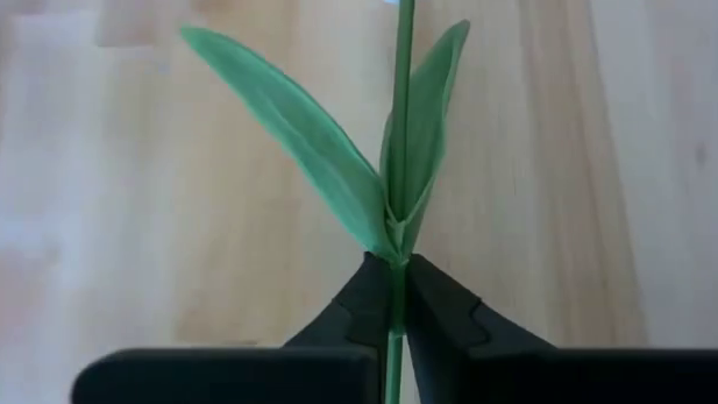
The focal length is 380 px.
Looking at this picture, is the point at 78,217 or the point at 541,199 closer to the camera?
the point at 541,199

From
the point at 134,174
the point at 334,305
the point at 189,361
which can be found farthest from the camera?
the point at 134,174

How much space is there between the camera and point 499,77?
13.6cm

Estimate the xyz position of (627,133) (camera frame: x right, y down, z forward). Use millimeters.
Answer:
(92, -23, 127)

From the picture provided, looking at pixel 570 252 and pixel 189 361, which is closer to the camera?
pixel 189 361

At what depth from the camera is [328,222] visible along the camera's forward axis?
0.136 meters

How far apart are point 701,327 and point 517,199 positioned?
67mm

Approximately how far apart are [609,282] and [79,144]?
20.6 centimetres

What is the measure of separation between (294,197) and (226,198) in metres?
0.027

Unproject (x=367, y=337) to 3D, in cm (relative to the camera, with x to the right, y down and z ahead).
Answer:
(0.1, 2.2, 6.1)

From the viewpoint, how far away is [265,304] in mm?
135

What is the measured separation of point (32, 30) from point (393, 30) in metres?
0.162

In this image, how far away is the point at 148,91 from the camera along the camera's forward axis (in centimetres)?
15.5

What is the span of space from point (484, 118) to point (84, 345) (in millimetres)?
171

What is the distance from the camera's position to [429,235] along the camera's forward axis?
13.1 cm

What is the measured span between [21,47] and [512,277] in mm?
226

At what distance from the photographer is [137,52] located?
159 mm

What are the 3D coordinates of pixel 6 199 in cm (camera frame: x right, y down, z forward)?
(-14.7, -0.1, 15.6)

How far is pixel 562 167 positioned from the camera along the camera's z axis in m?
0.128

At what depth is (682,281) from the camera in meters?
0.118

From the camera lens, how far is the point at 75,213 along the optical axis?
151 mm

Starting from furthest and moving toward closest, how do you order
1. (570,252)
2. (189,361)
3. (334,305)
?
1. (570,252)
2. (334,305)
3. (189,361)
